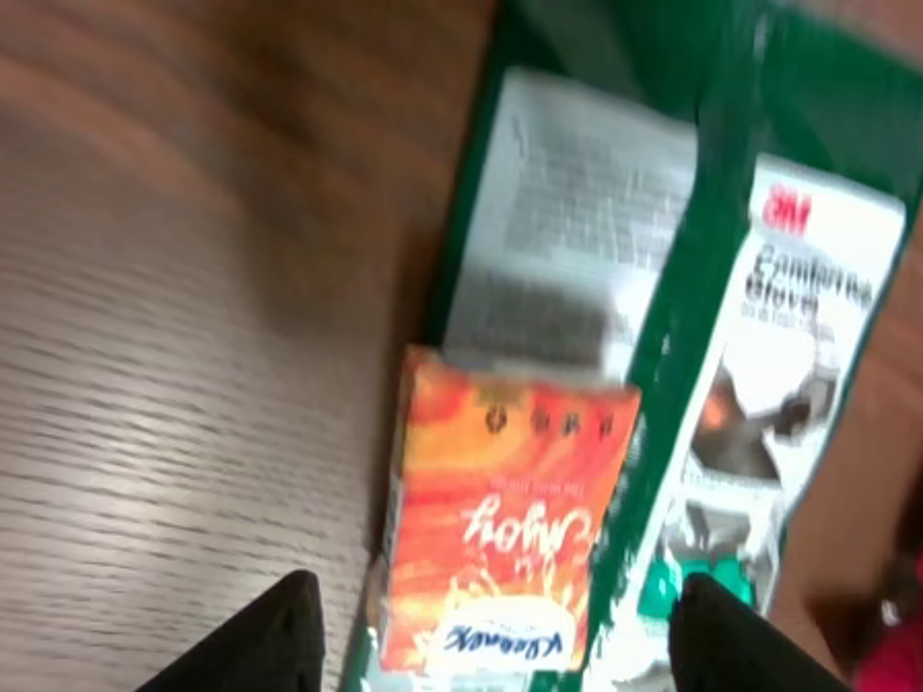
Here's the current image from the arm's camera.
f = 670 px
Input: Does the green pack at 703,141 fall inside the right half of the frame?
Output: yes
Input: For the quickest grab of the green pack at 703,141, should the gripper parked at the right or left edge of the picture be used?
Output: right
